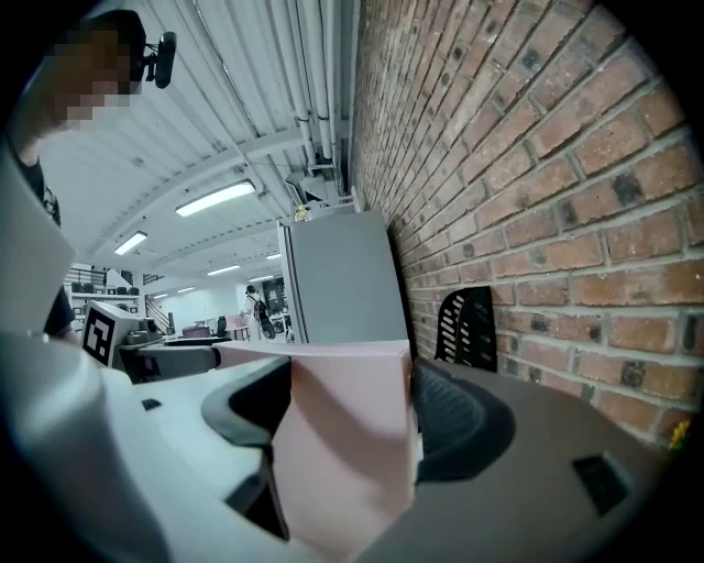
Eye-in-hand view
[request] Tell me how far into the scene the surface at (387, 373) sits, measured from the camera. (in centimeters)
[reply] I'd say 8.0 centimeters.
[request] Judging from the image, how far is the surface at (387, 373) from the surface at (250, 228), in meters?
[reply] Best guess: 3.957 meters.
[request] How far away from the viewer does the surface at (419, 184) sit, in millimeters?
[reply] Maybe 524 millimeters.
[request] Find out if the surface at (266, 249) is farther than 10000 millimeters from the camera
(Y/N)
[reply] N
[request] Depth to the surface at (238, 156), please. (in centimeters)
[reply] That's 129.3 centimeters.
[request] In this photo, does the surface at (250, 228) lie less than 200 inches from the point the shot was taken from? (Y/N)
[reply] Y
